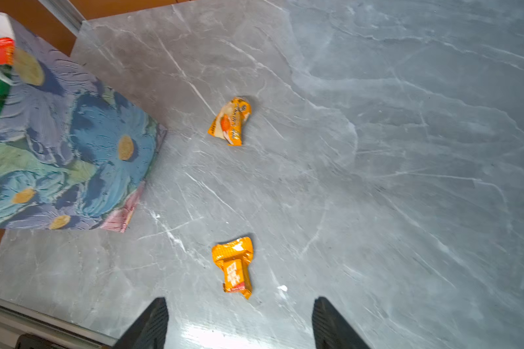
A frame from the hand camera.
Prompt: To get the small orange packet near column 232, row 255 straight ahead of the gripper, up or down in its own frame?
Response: down

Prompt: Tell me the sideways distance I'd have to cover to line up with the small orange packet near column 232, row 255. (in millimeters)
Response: 14 millimeters left

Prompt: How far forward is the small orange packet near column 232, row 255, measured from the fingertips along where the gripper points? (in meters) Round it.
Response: 0.20 meters

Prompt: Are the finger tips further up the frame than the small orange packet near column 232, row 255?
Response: no

